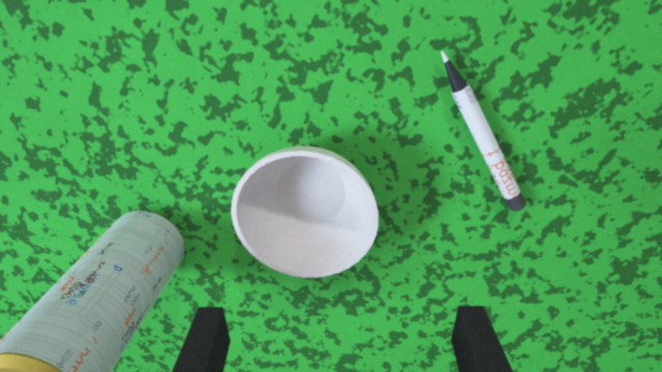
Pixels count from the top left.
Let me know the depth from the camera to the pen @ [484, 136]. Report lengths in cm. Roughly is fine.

25 cm or so.

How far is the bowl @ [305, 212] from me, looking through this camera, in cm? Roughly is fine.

Maybe 30 cm.

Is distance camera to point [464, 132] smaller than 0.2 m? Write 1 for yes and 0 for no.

0

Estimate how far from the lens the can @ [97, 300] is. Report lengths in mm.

233 mm or so.

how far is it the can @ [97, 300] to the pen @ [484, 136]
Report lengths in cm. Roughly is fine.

Best guess: 23 cm.

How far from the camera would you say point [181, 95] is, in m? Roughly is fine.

Roughly 0.27 m.

